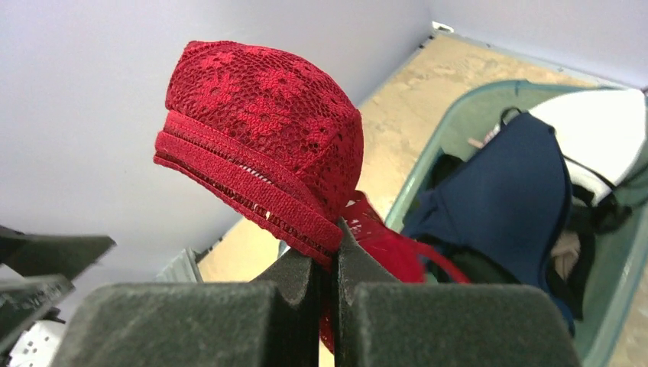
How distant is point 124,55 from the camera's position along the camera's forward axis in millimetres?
470

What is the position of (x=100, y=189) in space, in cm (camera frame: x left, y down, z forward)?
(38.7, 0.1, 55.3)

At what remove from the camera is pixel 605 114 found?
1.219 feet

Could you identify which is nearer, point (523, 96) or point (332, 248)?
point (332, 248)

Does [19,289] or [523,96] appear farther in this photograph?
[523,96]

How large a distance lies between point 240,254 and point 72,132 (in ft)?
1.101

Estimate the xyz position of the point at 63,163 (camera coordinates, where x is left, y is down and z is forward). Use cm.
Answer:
(40.8, -4.0, 50.1)

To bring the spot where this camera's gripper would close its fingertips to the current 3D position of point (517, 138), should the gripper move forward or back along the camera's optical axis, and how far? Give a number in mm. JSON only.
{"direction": "forward", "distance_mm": 164}

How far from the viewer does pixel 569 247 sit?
365 mm

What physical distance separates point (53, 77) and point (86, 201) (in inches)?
8.12

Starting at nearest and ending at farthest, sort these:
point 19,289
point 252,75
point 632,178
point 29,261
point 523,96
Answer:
1. point 252,75
2. point 19,289
3. point 29,261
4. point 632,178
5. point 523,96

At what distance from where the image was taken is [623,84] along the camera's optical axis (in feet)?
1.530

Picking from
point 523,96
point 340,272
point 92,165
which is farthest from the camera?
point 92,165

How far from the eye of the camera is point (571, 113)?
0.387 meters

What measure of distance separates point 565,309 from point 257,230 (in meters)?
0.508

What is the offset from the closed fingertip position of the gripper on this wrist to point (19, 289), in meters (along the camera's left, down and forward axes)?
(0.201, 0.050, 0.064)

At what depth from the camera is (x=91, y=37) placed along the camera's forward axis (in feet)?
1.441

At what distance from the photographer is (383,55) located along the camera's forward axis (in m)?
0.710

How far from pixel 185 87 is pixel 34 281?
0.684 feet

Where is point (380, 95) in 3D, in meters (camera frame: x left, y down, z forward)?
(-0.102, -0.193, 0.682)

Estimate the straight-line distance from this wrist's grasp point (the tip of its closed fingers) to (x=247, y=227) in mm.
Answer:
553

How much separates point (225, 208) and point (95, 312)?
0.709 m

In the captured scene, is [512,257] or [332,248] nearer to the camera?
[332,248]

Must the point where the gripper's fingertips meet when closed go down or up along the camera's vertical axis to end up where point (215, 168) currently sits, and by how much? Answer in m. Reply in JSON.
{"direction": "up", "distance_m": 0.021}

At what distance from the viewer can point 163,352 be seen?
0.030 meters

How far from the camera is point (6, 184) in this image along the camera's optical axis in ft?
1.570

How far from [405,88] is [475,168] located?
354 millimetres
